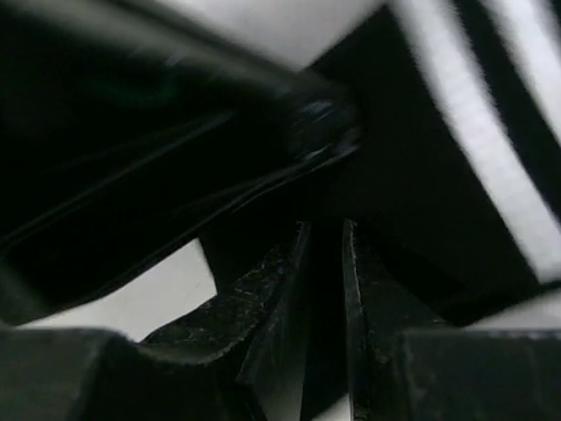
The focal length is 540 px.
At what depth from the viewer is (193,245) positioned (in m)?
0.189

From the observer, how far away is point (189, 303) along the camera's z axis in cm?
19.6

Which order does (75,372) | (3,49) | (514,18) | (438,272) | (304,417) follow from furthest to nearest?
(304,417) → (438,272) → (514,18) → (3,49) → (75,372)

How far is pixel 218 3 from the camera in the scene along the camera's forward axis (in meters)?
0.165

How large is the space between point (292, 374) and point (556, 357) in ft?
0.277

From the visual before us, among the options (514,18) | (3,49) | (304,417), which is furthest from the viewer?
(304,417)

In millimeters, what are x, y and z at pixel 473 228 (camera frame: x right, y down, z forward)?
(49, 5, 132)

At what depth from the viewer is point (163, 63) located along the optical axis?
3.83 inches

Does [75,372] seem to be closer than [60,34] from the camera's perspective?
Yes

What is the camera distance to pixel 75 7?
83mm

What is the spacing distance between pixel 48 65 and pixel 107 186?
2.6 cm

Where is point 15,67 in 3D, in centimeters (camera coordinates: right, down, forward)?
(-4.2, -2.3, 9.0)

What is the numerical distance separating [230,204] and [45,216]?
0.127ft

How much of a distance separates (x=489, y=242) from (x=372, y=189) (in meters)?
0.033

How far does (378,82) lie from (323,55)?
0.068 feet

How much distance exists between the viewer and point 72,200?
10.4 cm

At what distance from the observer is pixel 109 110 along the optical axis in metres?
0.101

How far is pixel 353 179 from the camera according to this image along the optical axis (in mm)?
145

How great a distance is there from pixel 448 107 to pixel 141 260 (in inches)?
3.13

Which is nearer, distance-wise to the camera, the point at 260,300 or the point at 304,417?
the point at 260,300

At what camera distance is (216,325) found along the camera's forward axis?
83 mm

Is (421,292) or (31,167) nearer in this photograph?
(31,167)

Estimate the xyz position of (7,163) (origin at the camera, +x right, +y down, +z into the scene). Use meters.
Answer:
(-0.047, -0.008, 0.097)
